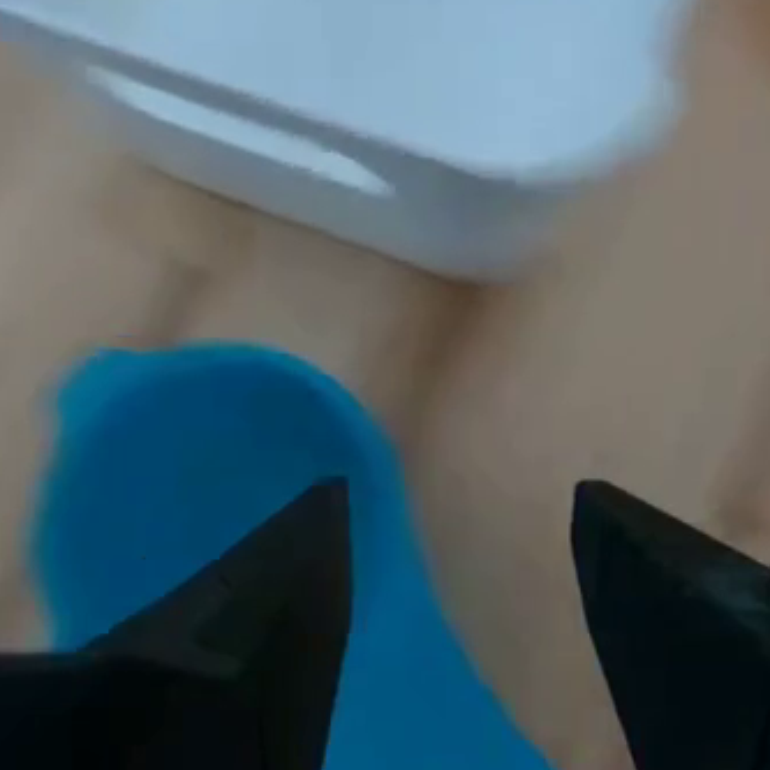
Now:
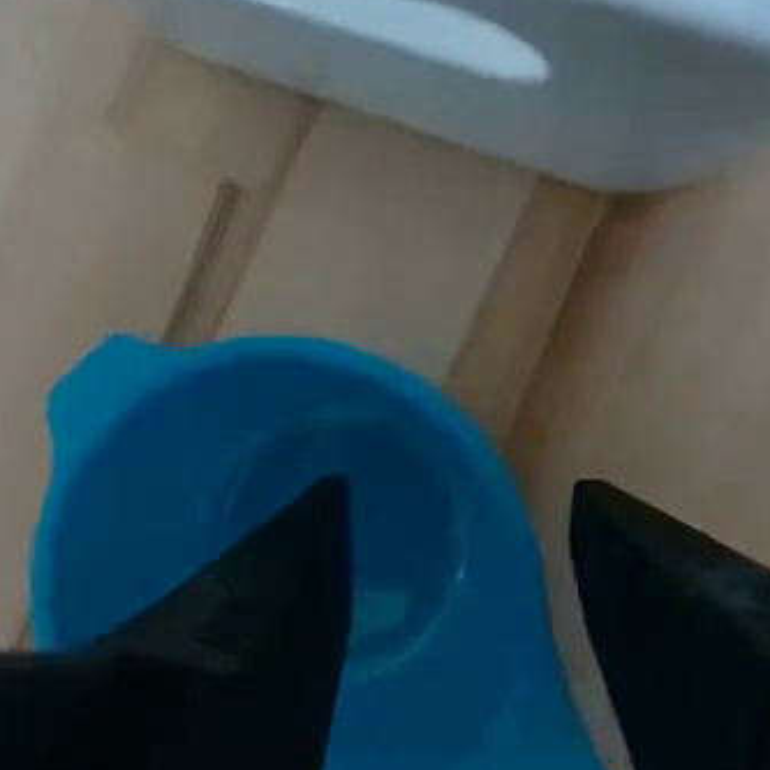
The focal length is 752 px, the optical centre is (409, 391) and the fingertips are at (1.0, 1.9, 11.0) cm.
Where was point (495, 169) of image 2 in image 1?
[382, 262]
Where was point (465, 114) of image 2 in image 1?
[355, 222]
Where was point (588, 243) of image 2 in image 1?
[445, 313]
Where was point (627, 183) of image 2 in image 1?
[465, 270]
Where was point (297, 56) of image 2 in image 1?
[240, 179]
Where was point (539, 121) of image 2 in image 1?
[399, 223]
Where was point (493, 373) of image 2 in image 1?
[380, 402]
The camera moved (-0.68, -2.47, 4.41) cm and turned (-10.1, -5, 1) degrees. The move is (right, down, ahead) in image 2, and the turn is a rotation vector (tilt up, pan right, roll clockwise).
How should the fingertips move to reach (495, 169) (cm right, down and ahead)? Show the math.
In image 1: (382, 262)
Lens distortion: small
Corrected for the turn = (382, 262) rotated by (10.1, 5, -1) degrees = (445, 120)
Shift in x = 445 - 495 = -50 px
Pixels from centre = 445 - 409 = 36 px
Depth = (focal length × move right - pixels from centre × move ahead) / shift = (752 × (-0.68) - 36 × 4.41) / (-50) = (-511.36 - 158.76) / (-50) = -670.12 / (-50) = 13.4 cm
Right of the camera = (x - centre x) × depth / focal length = (495 - 409) × 13.4 / 752 = 1.5 cm
Down from the camera = (y - centre y) × depth / focal length = (169 - 391) × 13.4 / 752 = -4.0 cm
From the fingertips = (right, down, depth) - fingertips = (1.5, -4.0, 13.4) - (1.0, 1.9, 11.0) = (0.5, -5.9, 2.4) cm
If I closed now, would that point be between the fingertips? no
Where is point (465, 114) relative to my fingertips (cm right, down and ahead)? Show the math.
In image 1: (355, 222)
Lens distortion: small
Corrected for the turn = (355, 222) rotated by (10.1, 5, -1) degrees = (415, 76)
Shift in x = 415 - 465 = -50 px
Pixels from centre = 415 - 409 = 6 px
Depth = (focal length × move right - pixels from centre × move ahead) / shift = (752 × (-0.68) - 6 × 4.41) / (-50) = (-511.36 - 26.46) / (-50) = -537.82 / (-50) = 10.8 cm
Right of the camera = (x - centre x) × depth / focal length = (465 - 409) × 10.8 / 752 = 0.8 cm
Down from the camera = (y - centre y) × depth / focal length = (114 - 391) × 10.8 / 752 = -4.0 cm
From the fingertips = (right, down, depth) - fingertips = (0.8, -4.0, 10.8) - (1.0, 1.9, 11.0) = (-0.2, -5.9, -0.2) cm
If I closed now, would that point be between the fingertips? no
